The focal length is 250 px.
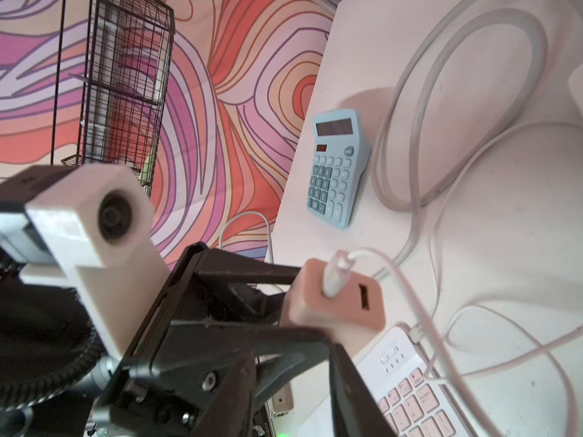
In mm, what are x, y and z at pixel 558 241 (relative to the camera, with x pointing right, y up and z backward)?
(165, -14, -149)

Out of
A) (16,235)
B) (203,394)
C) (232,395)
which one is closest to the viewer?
(232,395)

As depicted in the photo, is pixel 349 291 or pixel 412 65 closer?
pixel 349 291

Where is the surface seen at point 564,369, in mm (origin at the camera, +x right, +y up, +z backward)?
(156, -81, -138)

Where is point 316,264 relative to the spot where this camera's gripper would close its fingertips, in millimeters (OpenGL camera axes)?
(10, 29, -26)

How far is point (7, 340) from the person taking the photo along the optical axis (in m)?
0.131

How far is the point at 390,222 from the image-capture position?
272mm

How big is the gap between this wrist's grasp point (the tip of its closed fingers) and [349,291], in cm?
3.8

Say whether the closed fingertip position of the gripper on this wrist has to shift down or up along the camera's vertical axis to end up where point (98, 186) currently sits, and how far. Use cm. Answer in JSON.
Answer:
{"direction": "up", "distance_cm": 6.2}

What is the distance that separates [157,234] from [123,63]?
1.049 feet

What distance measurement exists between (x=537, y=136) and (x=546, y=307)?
0.350ft

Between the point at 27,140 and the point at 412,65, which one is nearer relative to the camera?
the point at 412,65

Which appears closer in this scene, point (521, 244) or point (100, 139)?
point (521, 244)

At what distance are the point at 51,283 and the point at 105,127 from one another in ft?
1.438

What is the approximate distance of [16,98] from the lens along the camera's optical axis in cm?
41.3

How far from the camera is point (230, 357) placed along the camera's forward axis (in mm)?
118

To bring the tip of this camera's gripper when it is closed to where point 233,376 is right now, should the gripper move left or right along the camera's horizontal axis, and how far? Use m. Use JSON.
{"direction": "left", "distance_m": 0.020}

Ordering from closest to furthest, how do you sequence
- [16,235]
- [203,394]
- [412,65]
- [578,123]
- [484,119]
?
1. [16,235]
2. [203,394]
3. [578,123]
4. [484,119]
5. [412,65]

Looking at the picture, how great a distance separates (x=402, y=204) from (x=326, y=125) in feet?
0.566

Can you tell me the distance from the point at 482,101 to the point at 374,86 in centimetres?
16.6

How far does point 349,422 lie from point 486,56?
0.912 feet

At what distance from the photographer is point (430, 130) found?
247 millimetres

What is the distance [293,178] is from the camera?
538 millimetres

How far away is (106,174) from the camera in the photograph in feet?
0.335

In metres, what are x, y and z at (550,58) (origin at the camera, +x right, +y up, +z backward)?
(0.182, 0.104, -0.169)

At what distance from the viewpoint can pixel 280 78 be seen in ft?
1.788

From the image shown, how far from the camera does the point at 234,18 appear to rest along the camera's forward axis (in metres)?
0.479
